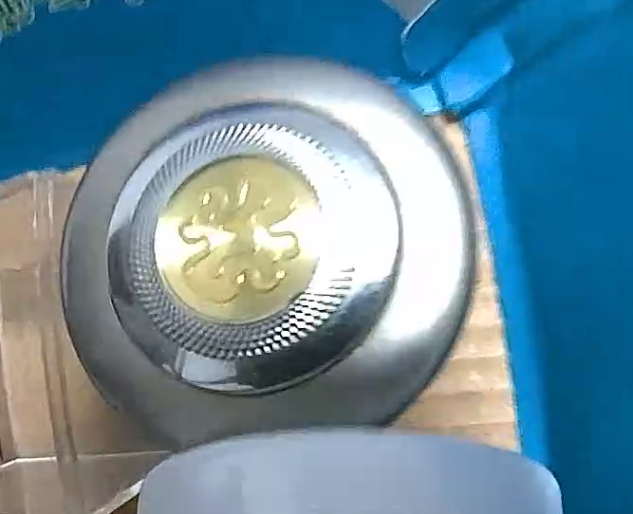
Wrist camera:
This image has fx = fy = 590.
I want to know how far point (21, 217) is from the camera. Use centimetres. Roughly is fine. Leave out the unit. 15
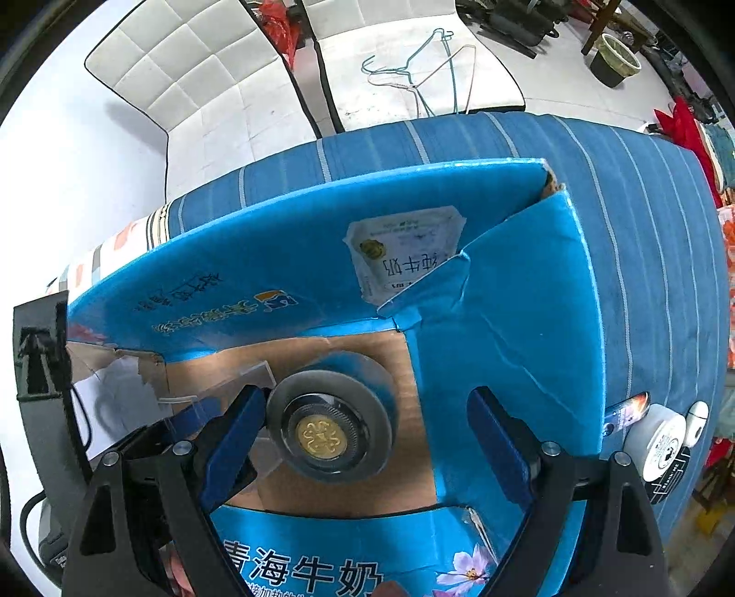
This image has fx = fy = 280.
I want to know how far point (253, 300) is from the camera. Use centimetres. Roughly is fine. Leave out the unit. 13
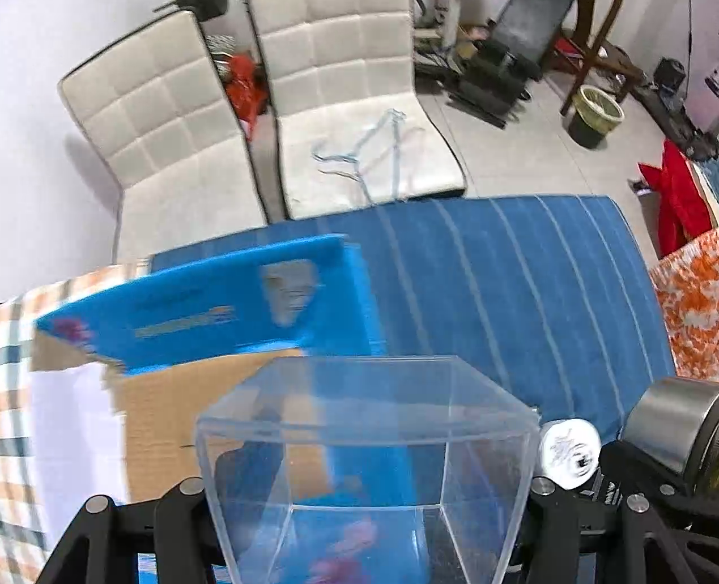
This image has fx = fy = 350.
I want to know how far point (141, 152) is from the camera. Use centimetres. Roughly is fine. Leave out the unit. 77
